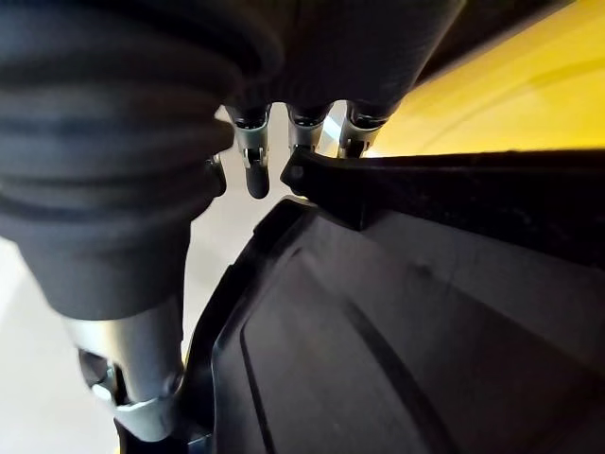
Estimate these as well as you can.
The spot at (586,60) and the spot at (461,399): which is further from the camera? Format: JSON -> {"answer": "spot at (586,60)"}
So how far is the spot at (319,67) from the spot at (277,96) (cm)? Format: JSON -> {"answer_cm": 1.5}
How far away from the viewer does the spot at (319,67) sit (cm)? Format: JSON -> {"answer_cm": 7.4}
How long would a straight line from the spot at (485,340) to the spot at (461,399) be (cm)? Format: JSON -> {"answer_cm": 1.5}
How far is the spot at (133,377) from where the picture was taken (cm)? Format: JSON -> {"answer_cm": 7.0}
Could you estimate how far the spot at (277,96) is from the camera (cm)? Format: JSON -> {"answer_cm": 8.4}
